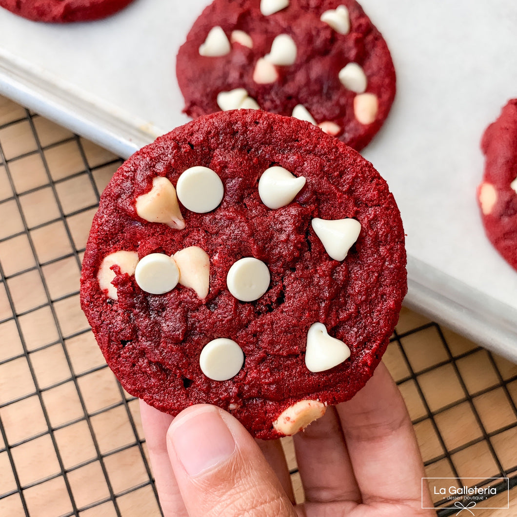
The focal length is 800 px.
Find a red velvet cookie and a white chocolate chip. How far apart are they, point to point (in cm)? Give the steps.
Red velvet cookie: at (246, 269), depth ≈ 17.5 cm
White chocolate chip: at (194, 269), depth ≈ 17.7 cm
Gap in the image plane ≈ 1.2 cm
Depth gap = 17.7 - 17.5 = 0.2 cm
Straight-line distance = √(gap in the image plane² + depth gap²) = √(1.2² + 0.2²) = 1.2 cm
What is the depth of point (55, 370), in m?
0.246
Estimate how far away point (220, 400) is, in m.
0.182
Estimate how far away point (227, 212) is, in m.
0.179
